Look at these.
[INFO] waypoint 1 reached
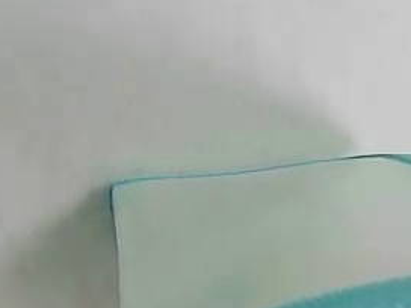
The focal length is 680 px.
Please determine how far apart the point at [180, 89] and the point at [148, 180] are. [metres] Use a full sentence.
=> Measured point to point, the point at [180, 89] and the point at [148, 180] are 0.042 m apart.
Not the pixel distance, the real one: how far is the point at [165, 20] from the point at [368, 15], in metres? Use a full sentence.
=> From the point at [165, 20] to the point at [368, 15] it is 0.090 m.
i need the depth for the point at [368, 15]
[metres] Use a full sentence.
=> Measured from the camera, the point at [368, 15] is 0.319 m away.
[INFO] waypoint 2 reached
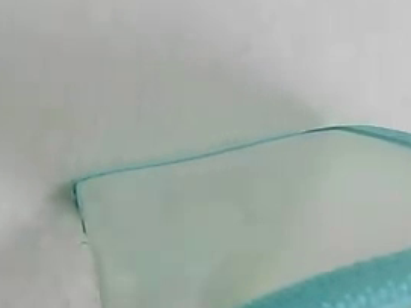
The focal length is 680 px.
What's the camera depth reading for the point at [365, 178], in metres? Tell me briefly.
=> The point at [365, 178] sits 0.273 m from the camera.
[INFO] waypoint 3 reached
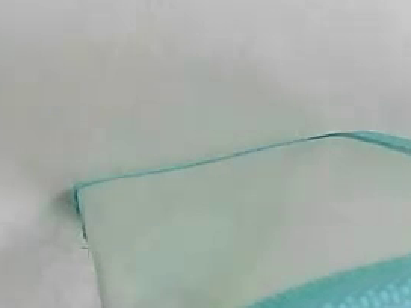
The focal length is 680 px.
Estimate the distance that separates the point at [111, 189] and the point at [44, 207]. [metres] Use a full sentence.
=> The point at [111, 189] and the point at [44, 207] sit about 0.031 m from each other.
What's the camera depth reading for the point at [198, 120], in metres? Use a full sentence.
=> In camera coordinates, the point at [198, 120] has a depth of 0.302 m.
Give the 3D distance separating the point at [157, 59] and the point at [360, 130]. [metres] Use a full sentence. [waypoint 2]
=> The estimated distance from the point at [360, 130] to the point at [157, 59] is 0.093 m.
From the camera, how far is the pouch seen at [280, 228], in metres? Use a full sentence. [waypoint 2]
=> From the lens, the pouch seen at [280, 228] is about 0.262 m away.
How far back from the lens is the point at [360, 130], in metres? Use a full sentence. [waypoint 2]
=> The camera sees the point at [360, 130] at a depth of 0.304 m.
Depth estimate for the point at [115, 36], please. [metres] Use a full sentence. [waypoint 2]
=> Looking through the camera, the point at [115, 36] is about 0.302 m away.
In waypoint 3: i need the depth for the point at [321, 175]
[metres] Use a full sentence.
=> Relative to the camera, the point at [321, 175] sits at a depth of 0.261 m.
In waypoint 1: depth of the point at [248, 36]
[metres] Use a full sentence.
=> The point at [248, 36] appears at a camera distance of 0.310 m.
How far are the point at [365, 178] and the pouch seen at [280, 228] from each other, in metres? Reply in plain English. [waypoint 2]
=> Straight-line distance, the point at [365, 178] to the pouch seen at [280, 228]: 0.040 m.
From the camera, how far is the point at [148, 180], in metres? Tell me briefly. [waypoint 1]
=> The depth of the point at [148, 180] is 0.292 m.
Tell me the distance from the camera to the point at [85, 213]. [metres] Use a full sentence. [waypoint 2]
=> The point at [85, 213] has a depth from the camera of 0.278 m.
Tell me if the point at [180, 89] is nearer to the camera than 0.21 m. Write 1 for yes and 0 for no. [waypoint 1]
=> 0
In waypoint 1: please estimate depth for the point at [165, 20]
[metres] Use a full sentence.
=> The point at [165, 20] has a depth from the camera of 0.307 m.
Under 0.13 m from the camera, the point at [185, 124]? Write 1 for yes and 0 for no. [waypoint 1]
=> 0
